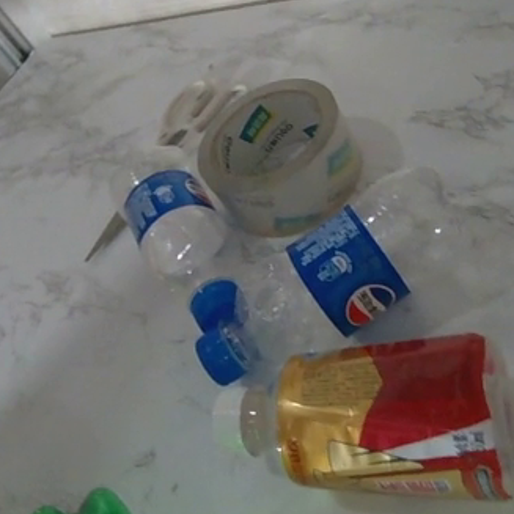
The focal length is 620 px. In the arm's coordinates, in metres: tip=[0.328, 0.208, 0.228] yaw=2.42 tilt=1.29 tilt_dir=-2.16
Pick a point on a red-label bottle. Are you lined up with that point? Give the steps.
Red-label bottle: pixel (395, 411)
Where the gripper would land if lowered straight down: below the image
Offset right in the image ≈ -0.015 m
Offset up in the image ≈ 0.071 m
Image right, in the arm's axes = (cos(yaw), sin(yaw)) = (cos(2.42), sin(2.42)) = (-0.751, 0.661)
Image up, in the arm's axes = (-sin(yaw), cos(yaw)) = (-0.661, -0.751)
Move = offset right × image right + offset up × image up = -0.015 × (-0.751, 0.661) + 0.071 × (-0.661, -0.751) = (-0.036, -0.063) m
Target = tip + move = (0.328, 0.208) + (-0.036, -0.063) = (0.292, 0.145) m
Length of the move = √((-0.036)² + (-0.063)²) = 0.073 m
Lined up (within 0.02 m)? 0.073 ≥ 0.02, so no
